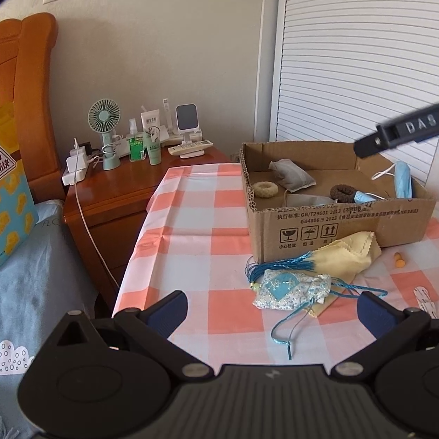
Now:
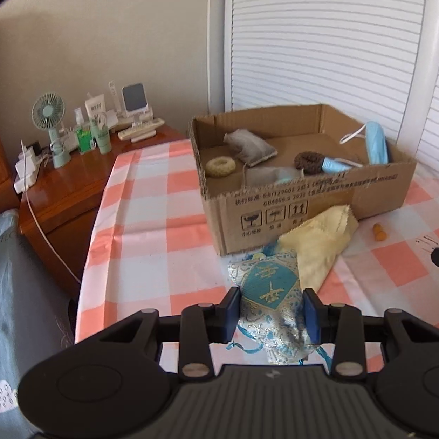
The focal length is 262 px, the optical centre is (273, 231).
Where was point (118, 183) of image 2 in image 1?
[169, 192]
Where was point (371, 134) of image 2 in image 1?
[399, 172]
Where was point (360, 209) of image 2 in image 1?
[383, 237]
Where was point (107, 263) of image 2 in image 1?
[154, 256]
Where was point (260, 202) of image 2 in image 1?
[298, 219]
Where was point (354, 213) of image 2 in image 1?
[377, 241]
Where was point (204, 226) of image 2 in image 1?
[246, 238]
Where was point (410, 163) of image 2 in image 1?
[431, 200]
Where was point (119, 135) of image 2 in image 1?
[170, 150]
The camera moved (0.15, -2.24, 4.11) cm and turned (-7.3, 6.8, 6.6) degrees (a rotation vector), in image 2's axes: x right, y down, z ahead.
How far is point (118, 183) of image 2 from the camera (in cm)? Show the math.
Match in image 1: (169, 192)
Lens distortion: too large to triangulate
Estimated depth ≈ 36.1 cm
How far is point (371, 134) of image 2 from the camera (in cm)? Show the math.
Match in image 1: (399, 172)
Lens distortion: too large to triangulate
Estimated depth ≈ 30.9 cm
